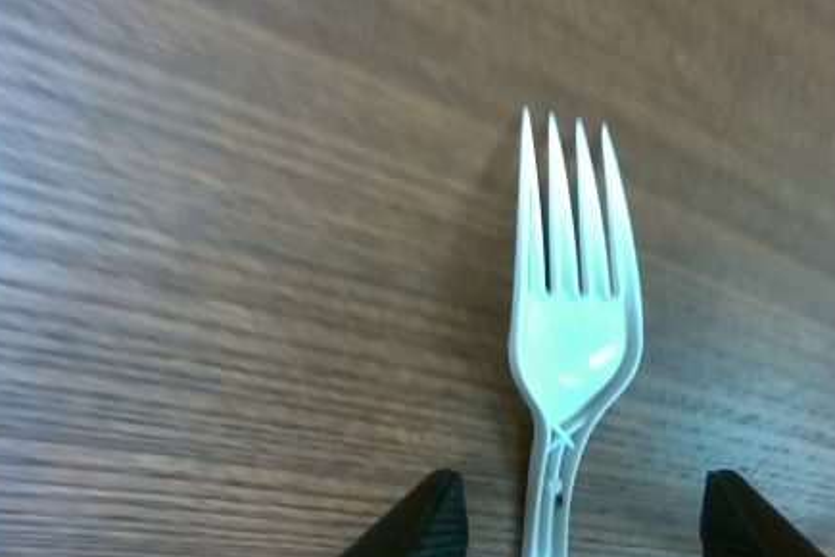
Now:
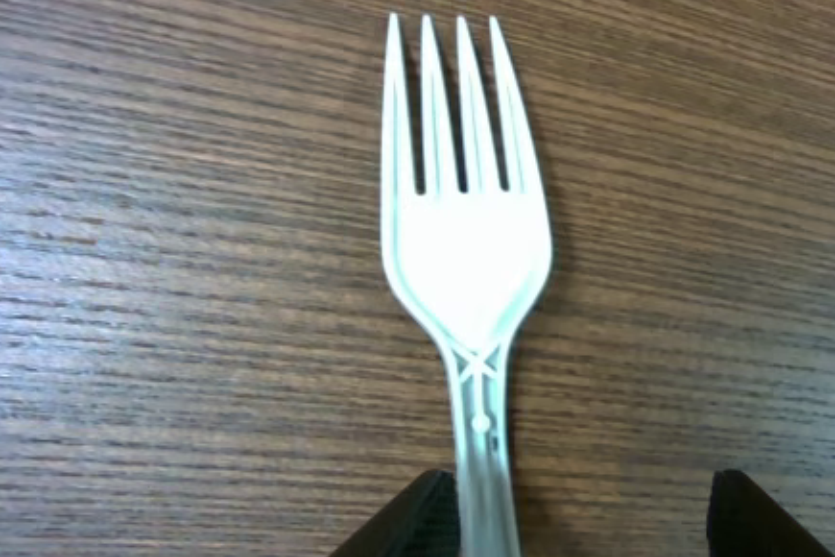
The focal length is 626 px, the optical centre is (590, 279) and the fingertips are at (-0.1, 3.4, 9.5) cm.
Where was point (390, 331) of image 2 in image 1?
[485, 398]
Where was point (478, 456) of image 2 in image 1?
[547, 512]
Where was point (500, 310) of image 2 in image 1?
[591, 393]
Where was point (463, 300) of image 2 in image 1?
[562, 382]
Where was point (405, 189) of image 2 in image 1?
[536, 285]
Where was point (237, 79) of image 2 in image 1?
[387, 152]
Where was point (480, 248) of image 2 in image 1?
[583, 341]
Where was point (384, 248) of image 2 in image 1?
[512, 333]
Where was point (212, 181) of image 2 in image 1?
[353, 244]
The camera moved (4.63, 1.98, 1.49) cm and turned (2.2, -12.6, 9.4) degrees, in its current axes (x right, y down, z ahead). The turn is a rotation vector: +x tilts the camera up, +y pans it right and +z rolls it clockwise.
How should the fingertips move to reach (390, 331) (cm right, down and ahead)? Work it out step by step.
Match in image 1: (485, 398)
Lens distortion: small
With the camera's turn undone = (485, 398) rotated by (-2.2, 12.6, -9.4) degrees = (646, 426)
Parallax in x = 646 - 390 = 256 px
Pixels from centre = 646 - 590 = 56 px
Depth = (focal length × move right - pixels from centre × move ahead) / parallax = (626 × 4.63 - 56 × 1.49) / 256 = (2898.38 - 83.44) / 256 = 2814.94 / 256 = 11.0 cm
Right of the camera = (x - centre x) × depth / focal length = (390 - 590) × 11.0 / 626 = -3.5 cm
Down from the camera = (y - centre y) × depth / focal length = (331 - 279) × 11.0 / 626 = 0.9 cm
From the fingertips = (right, down, depth) - fingertips = (-3.5, 0.9, 11.0) - (-0.1, 3.4, 9.5) = (-3.4, -2.5, 1.5) cm
Would the fingertips close on that exact spot? no
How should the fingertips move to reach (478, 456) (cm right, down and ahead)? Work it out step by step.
Match in image 1: (547, 512)
Lens distortion: small
With the camera's turn undone = (547, 512) rotated by (-2.2, 12.6, -9.4) degrees = (727, 536)
Parallax in x = 727 - 478 = 249 px
Pixels from centre = 727 - 590 = 137 px
Depth = (focal length × move right - pixels from centre × move ahead) / parallax = (626 × 4.63 - 137 × 1.49) / 249 = (2898.38 - 204.13) / 249 = 2694.25 / 249 = 10.8 cm
Right of the camera = (x - centre x) × depth / focal length = (478 - 590) × 10.8 / 626 = -1.9 cm
Down from the camera = (y - centre y) × depth / focal length = (456 - 279) × 10.8 / 626 = 3.1 cm
From the fingertips = (right, down, depth) - fingertips = (-1.9, 3.1, 10.8) - (-0.1, 3.4, 9.5) = (-1.8, -0.3, 1.3) cm
Would the fingertips close on that exact spot? maybe
